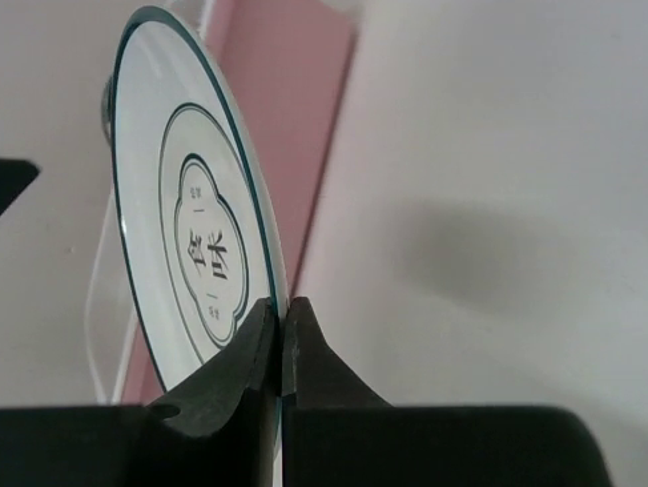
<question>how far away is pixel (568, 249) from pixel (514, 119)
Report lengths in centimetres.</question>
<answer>Looks like 8.9 centimetres.</answer>
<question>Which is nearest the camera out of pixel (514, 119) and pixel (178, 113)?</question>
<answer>Should be pixel (178, 113).</answer>
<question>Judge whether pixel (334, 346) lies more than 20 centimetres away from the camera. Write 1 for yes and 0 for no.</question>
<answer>1</answer>
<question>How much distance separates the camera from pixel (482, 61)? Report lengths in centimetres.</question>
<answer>Maybe 34.0 centimetres.</answer>
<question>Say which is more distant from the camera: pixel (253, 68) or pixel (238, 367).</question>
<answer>The farther one is pixel (253, 68).</answer>
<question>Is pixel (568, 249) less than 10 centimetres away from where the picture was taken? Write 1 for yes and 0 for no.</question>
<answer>0</answer>
